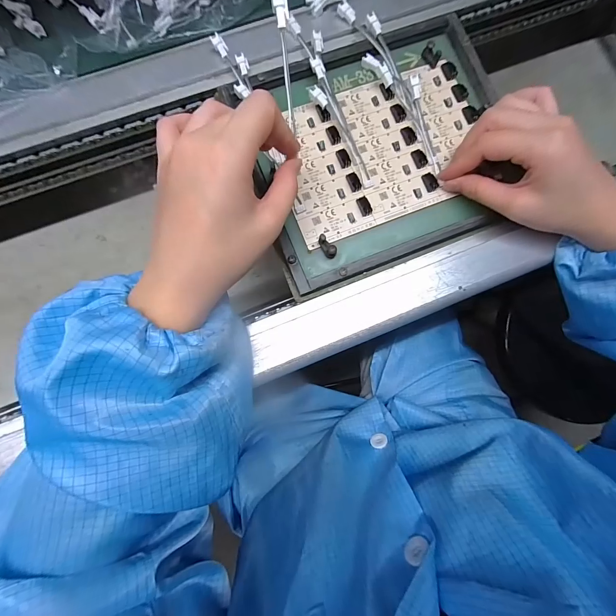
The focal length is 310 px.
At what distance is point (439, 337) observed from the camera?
0.464 meters

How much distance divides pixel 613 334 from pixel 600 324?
0.047 ft

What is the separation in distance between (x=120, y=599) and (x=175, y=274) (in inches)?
7.52

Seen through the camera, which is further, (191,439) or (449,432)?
(449,432)

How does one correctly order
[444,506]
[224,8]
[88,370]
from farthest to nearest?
[224,8] → [444,506] → [88,370]

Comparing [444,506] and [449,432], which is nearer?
[444,506]

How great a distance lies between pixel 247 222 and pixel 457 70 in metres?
0.274

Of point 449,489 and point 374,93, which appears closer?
point 449,489

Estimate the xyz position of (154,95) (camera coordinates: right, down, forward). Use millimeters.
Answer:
(-136, -189, 270)

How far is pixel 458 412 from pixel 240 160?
39.9 centimetres

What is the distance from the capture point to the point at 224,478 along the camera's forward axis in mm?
223

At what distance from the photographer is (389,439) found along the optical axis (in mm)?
353

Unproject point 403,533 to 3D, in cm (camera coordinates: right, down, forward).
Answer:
(7.6, 17.8, 24.3)

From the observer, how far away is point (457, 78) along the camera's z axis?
11.29 inches

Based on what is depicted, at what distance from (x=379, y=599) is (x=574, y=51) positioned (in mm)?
641

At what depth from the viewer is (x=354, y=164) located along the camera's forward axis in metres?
0.272

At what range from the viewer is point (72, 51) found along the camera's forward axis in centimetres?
26.2

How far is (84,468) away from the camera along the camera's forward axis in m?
0.177

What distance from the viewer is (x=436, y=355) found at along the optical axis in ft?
1.475

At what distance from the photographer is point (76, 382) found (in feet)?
0.502

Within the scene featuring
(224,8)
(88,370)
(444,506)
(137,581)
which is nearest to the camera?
(88,370)

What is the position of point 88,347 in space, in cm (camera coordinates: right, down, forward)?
(-10.4, 1.9, 14.5)

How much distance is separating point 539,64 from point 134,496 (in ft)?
2.084
